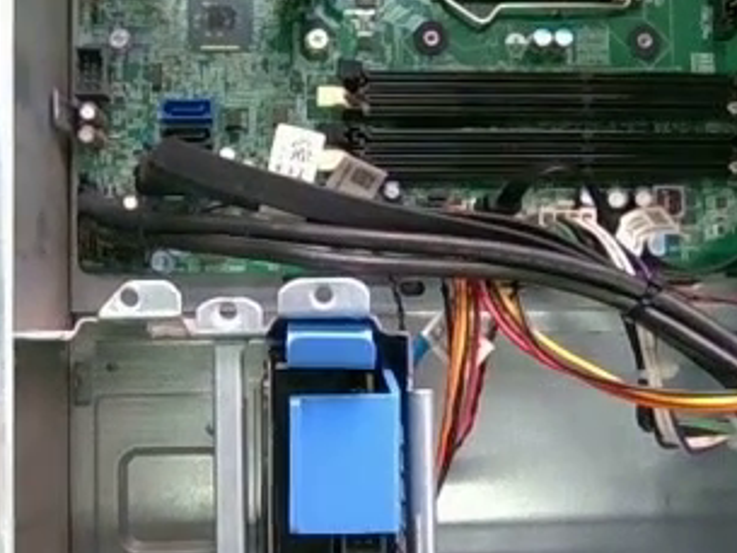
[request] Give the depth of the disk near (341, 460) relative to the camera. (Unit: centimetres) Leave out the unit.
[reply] 17.7
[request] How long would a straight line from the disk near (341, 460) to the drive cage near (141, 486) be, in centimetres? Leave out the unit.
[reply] 16.7
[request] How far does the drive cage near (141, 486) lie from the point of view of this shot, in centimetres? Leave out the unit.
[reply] 32.3
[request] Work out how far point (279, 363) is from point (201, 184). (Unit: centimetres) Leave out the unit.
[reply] 8.9
